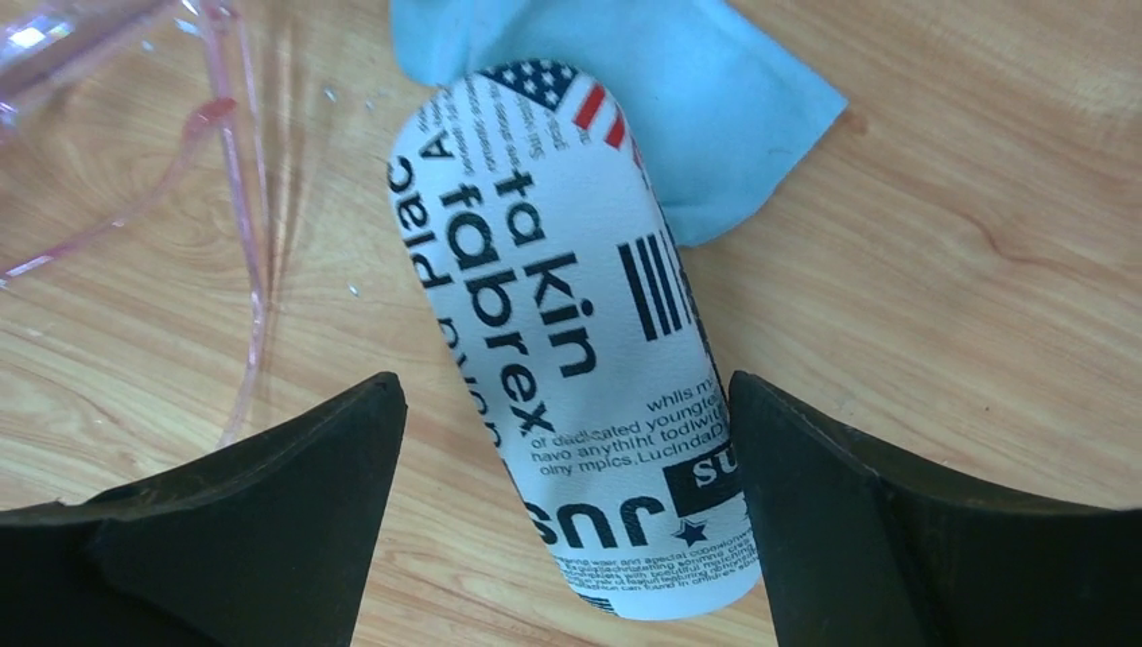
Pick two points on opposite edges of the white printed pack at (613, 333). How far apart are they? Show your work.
Real size: about 6.0 cm
Endpoints: (468, 390), (693, 303)
Size in pixels = sqrt((693 - 468)^2 + (390 - 303)^2) = 241 px
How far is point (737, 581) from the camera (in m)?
0.154
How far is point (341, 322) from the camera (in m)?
0.175
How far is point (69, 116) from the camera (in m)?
0.158
